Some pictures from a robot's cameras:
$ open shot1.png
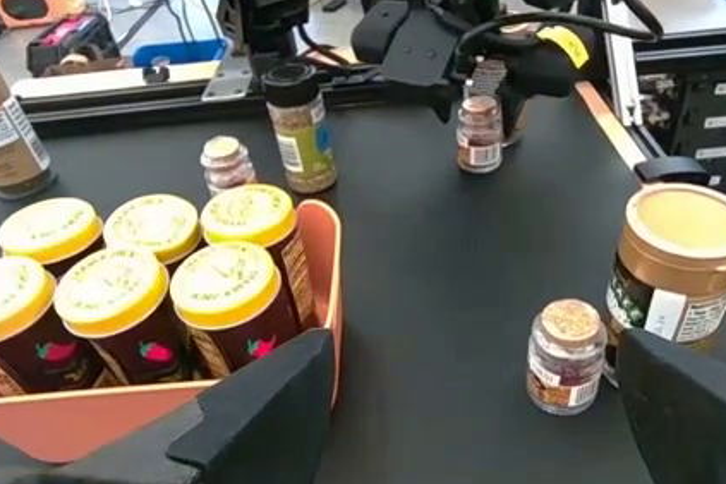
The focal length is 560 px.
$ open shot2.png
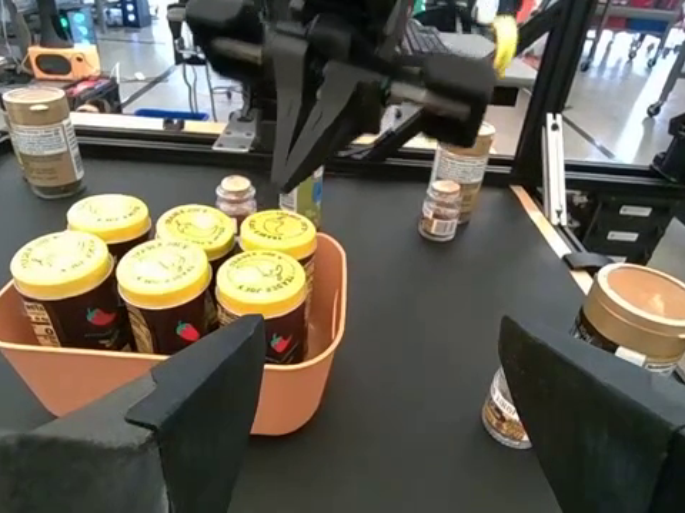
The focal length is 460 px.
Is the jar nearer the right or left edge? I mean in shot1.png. Right.
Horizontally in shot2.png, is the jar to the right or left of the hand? Left.
